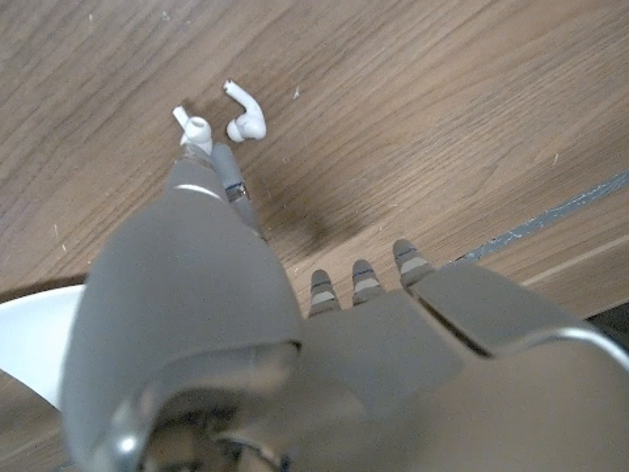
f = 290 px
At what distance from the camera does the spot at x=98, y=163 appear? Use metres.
0.169 metres.
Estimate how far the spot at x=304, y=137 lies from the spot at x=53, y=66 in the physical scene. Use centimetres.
13.6 centimetres.
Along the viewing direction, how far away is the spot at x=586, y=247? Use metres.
0.308 metres.
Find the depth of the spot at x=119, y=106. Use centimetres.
15.4 centimetres.
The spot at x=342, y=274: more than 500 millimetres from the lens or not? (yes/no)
No.
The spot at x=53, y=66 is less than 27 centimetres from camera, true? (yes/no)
Yes.
